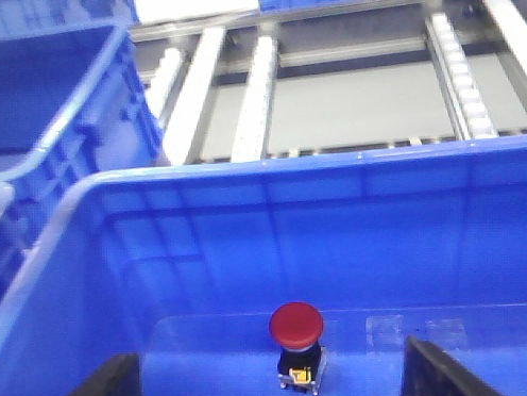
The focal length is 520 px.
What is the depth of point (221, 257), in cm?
41.5
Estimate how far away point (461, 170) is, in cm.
34.1
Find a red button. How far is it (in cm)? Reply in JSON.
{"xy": [295, 325], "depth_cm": 36.1}
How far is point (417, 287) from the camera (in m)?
0.421
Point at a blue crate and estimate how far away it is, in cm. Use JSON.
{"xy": [43, 111], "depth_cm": 69.0}
